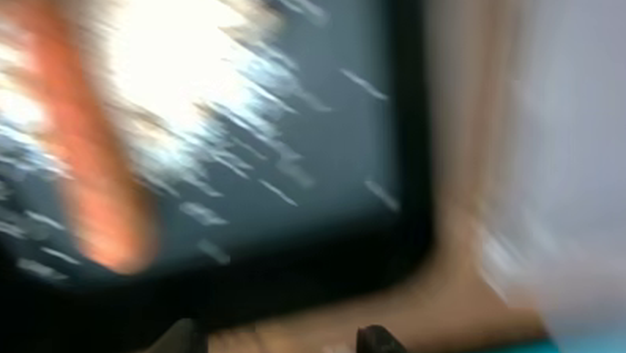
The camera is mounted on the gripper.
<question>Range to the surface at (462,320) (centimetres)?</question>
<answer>about 29.4cm</answer>
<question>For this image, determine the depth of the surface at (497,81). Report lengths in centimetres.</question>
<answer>about 20.7cm</answer>
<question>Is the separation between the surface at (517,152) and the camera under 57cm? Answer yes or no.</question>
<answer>yes</answer>
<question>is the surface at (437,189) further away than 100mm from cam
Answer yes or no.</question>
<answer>yes</answer>
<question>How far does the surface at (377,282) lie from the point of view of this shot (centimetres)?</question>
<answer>about 26.4cm</answer>
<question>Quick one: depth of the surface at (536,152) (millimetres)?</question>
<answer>about 232mm</answer>
